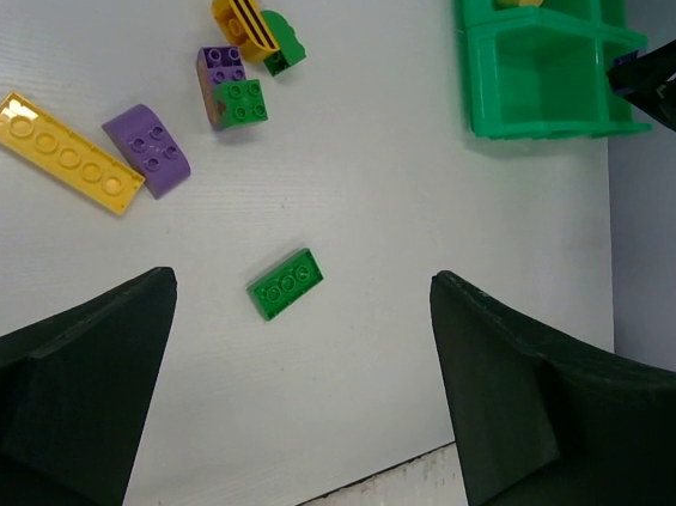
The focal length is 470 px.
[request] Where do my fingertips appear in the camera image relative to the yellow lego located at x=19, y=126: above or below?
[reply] Below.
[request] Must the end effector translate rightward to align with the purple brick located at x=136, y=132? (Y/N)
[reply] N.
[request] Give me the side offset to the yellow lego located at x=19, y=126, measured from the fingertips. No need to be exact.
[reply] 18 centimeters to the left.
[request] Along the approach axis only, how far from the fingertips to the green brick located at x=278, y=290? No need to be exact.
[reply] 12 centimeters.
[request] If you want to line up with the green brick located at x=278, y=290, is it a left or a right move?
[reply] Left.
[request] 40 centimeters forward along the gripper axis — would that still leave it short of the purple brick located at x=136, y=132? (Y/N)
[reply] N.
